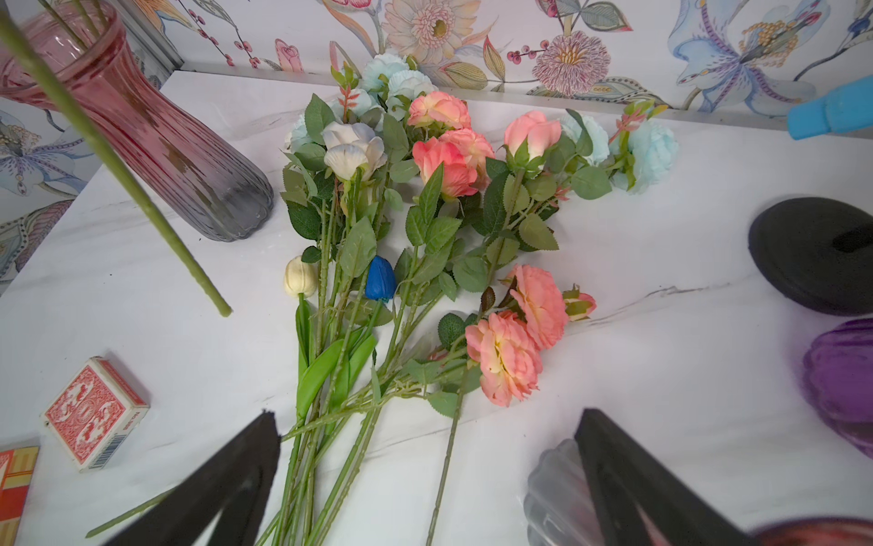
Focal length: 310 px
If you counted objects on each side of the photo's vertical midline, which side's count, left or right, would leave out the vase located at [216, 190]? right
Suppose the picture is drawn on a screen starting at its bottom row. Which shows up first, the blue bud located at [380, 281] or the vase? the blue bud
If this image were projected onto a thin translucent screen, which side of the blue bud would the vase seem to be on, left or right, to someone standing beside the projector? left
